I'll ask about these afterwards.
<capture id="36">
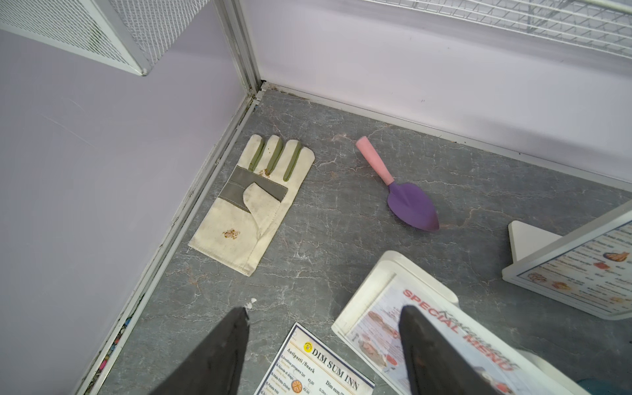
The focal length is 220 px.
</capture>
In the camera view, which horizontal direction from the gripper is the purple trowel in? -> right
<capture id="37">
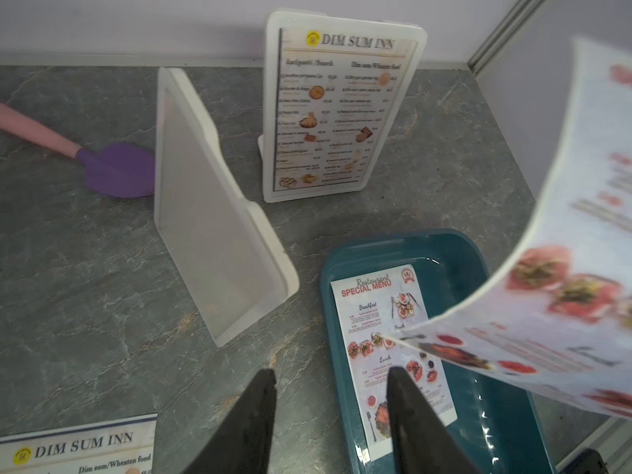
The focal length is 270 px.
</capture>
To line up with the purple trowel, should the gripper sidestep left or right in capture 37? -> left
